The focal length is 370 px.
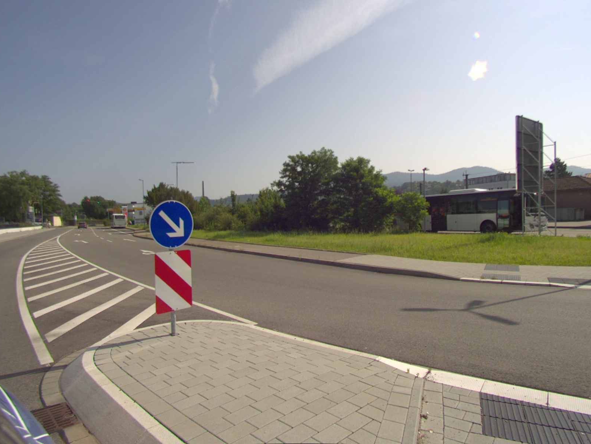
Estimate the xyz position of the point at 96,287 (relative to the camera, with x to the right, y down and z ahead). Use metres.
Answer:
(-4.79, 1.54, 9.03)

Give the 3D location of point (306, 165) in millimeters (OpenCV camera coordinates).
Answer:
(946, -4575, 30914)

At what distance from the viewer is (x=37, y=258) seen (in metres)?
17.3

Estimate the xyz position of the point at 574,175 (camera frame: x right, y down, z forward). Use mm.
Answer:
(34017, -5489, 44125)

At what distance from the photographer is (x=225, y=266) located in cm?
1342

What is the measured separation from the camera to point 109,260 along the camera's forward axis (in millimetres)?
16099

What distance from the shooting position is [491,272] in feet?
31.8

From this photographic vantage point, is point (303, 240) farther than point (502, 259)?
Yes

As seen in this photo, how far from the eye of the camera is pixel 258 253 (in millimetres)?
17906

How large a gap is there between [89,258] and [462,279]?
15.8 metres

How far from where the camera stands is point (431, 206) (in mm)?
28110

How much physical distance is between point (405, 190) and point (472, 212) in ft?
16.2

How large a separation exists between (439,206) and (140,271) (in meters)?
22.4

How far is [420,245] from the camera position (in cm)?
1508

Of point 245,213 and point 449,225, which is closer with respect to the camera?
point 449,225

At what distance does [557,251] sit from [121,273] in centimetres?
1435

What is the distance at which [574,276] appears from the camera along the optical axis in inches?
347

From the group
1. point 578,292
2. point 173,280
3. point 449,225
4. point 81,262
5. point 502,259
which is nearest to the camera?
point 578,292

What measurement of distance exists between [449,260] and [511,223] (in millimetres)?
14422

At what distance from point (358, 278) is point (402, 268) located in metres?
1.90

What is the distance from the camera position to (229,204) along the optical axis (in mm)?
43478

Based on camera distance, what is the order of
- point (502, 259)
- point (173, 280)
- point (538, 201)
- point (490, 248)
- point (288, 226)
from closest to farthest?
point (173, 280)
point (502, 259)
point (490, 248)
point (538, 201)
point (288, 226)

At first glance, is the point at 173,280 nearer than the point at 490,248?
Yes
